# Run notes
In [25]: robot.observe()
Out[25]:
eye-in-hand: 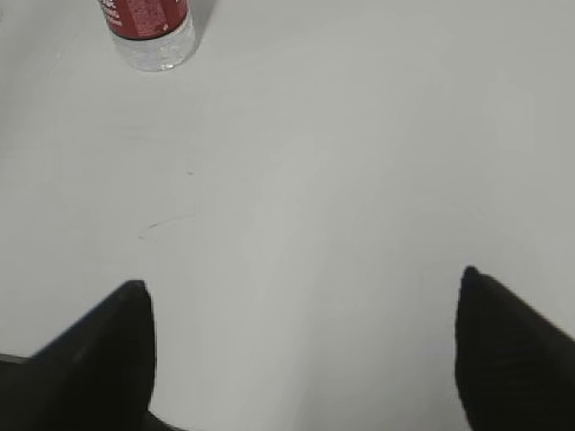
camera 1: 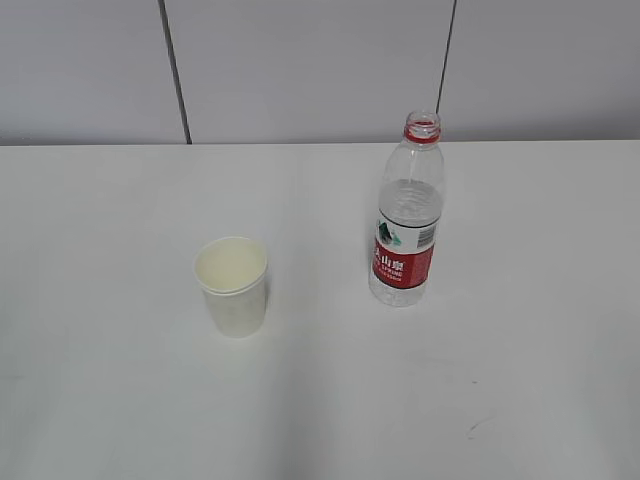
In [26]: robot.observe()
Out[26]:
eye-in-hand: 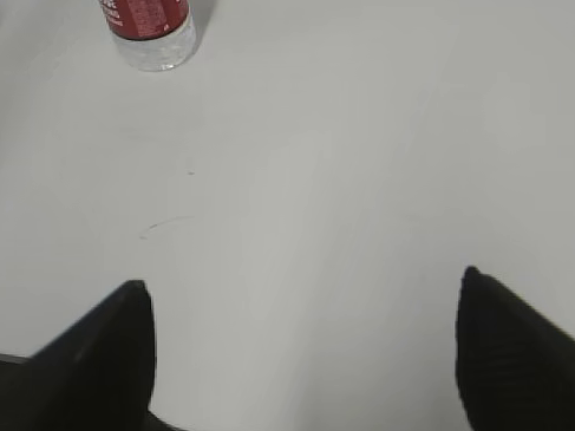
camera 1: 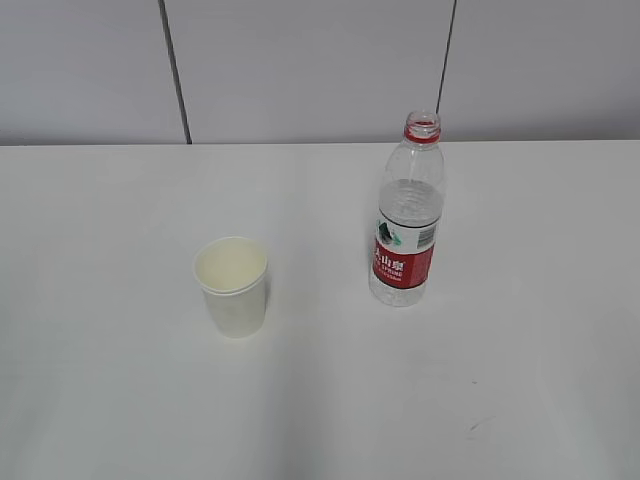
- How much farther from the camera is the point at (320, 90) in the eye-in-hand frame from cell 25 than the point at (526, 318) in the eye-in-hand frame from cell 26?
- 33.8 cm
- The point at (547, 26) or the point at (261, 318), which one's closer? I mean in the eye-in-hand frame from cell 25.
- The point at (261, 318)
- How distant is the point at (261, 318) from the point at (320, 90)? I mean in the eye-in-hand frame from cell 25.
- 18.6 cm
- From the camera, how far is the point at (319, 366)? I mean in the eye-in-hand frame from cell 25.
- 32.3 cm
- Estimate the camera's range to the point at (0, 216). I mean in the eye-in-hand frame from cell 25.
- 39.1 cm
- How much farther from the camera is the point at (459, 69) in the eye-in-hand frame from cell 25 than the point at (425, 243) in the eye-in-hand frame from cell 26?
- 8.0 cm
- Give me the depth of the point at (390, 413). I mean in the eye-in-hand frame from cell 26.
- 30.7 cm
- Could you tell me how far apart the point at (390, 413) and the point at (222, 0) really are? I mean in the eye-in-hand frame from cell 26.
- 36.5 cm
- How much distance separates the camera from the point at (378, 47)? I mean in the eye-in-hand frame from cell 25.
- 45.7 cm
